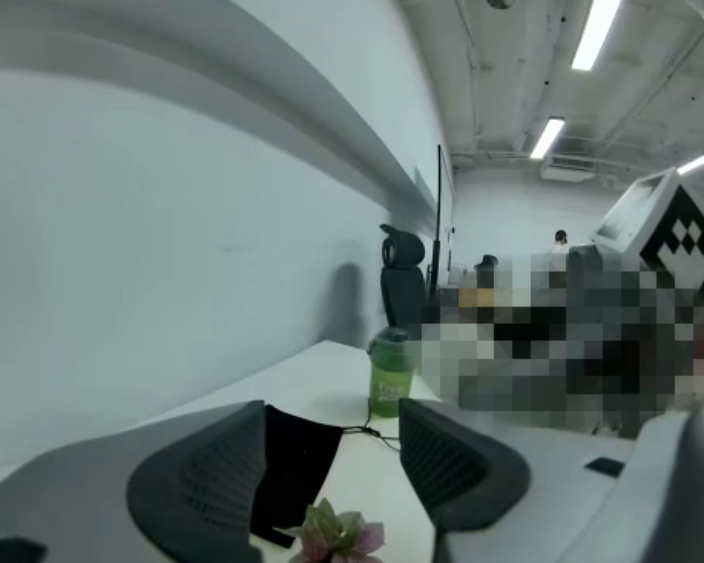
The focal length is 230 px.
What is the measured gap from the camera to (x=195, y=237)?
397mm

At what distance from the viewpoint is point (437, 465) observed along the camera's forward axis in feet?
0.200

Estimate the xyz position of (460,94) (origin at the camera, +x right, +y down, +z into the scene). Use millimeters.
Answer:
(1361, -2282, 2281)

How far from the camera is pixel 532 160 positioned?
352.9 centimetres

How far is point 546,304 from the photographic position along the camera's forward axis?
0.159m

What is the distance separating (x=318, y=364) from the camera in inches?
22.38

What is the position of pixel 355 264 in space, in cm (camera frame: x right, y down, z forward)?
(1.4, -7.6, 103.5)

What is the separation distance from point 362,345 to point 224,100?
1145 millimetres

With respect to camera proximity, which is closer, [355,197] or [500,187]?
[355,197]

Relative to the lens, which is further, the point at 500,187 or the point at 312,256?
the point at 500,187

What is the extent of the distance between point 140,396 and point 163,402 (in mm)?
50

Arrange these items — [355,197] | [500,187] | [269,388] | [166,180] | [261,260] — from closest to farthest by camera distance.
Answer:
[166,180] < [269,388] < [261,260] < [355,197] < [500,187]

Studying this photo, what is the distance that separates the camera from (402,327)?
29.80 inches

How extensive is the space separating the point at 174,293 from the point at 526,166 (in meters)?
5.510

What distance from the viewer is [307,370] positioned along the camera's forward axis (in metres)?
0.530

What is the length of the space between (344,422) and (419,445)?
13.18 inches

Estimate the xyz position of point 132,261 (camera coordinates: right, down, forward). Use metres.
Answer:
(-0.364, -0.037, 0.292)

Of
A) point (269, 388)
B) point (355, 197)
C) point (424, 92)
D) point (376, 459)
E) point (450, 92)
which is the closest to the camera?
point (376, 459)

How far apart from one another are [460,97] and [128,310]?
3.564m

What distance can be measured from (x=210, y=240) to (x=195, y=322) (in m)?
0.176

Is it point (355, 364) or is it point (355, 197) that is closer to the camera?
point (355, 364)

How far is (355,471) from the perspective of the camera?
25.4 cm

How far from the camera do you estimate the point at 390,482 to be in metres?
0.239
